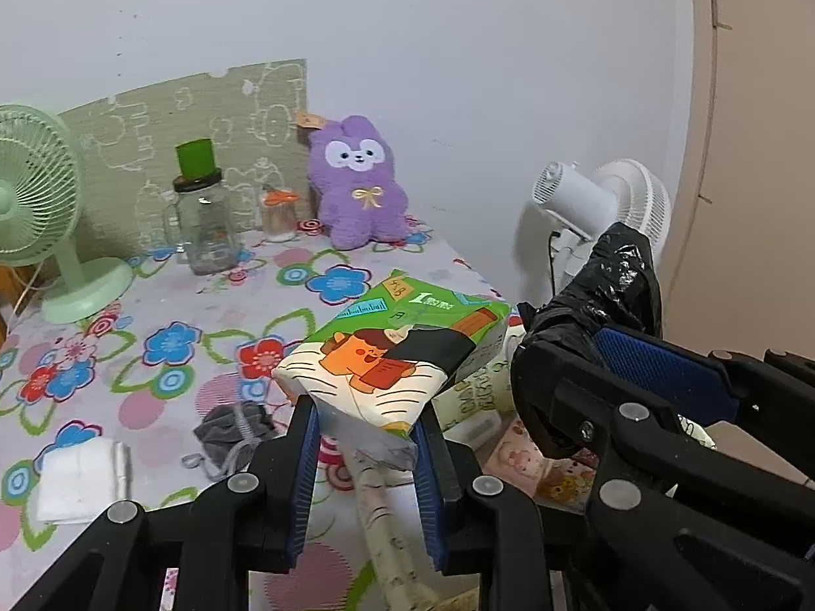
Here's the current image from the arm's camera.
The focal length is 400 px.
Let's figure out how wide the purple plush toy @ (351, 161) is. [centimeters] ~11.6 cm
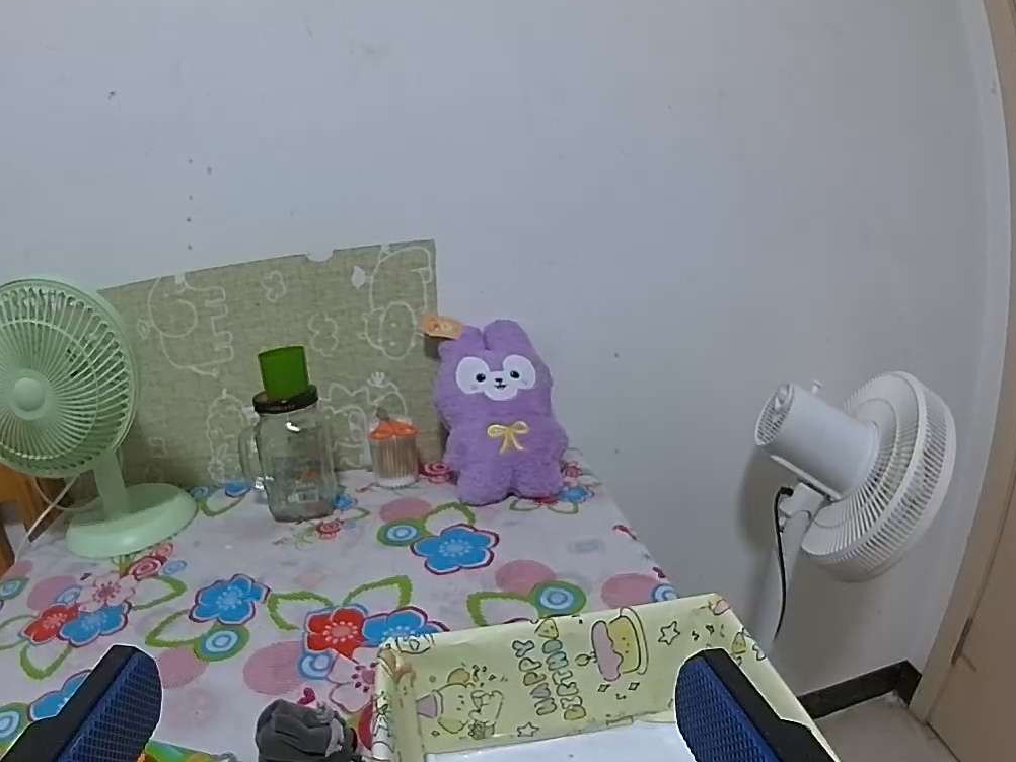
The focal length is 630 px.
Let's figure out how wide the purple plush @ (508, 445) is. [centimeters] ~12.3 cm
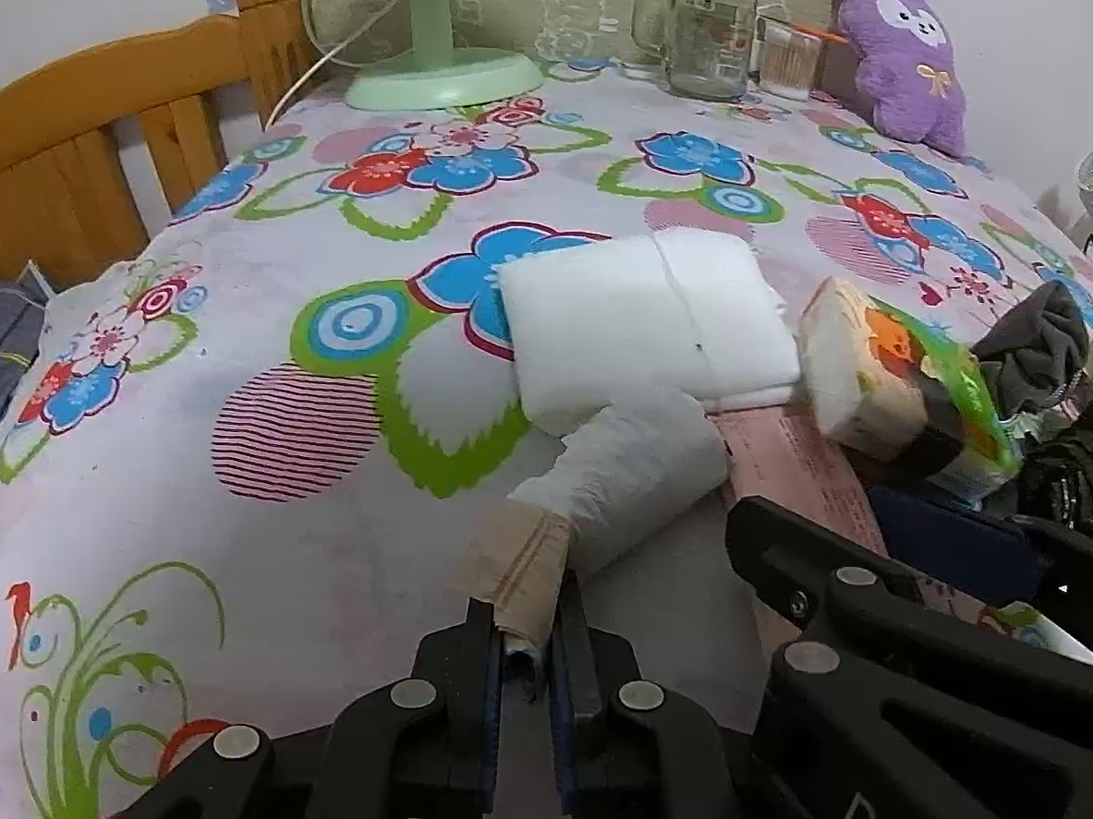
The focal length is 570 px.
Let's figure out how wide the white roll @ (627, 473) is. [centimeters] ~3.0 cm
